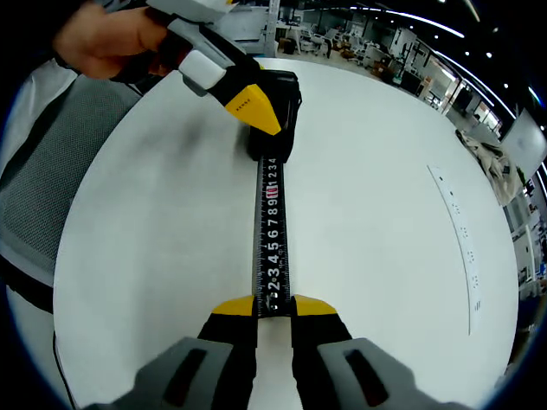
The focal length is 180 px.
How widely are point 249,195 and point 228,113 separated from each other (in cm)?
15.0

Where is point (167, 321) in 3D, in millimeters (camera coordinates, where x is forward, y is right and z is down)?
(105, -85, 91)

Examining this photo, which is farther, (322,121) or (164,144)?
(322,121)

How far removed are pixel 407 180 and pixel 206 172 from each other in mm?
257

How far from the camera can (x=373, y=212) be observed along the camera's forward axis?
6.77 inches

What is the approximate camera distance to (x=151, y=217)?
5.88 inches

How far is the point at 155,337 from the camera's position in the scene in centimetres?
9.5

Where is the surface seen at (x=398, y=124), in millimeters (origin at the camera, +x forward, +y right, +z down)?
(294, 263, -174)

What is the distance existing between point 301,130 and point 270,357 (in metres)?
0.252

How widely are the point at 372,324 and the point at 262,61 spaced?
23.81 inches

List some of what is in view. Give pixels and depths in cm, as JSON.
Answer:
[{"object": "blade", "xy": [273, 231], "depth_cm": 13.5}]

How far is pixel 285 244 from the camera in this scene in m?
0.130

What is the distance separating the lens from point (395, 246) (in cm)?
15.3

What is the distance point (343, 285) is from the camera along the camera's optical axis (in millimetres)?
133

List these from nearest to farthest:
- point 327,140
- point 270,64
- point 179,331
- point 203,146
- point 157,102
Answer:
point 179,331, point 203,146, point 327,140, point 157,102, point 270,64

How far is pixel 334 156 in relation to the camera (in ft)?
0.681

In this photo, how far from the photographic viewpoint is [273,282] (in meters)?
0.113

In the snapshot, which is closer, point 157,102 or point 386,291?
point 386,291
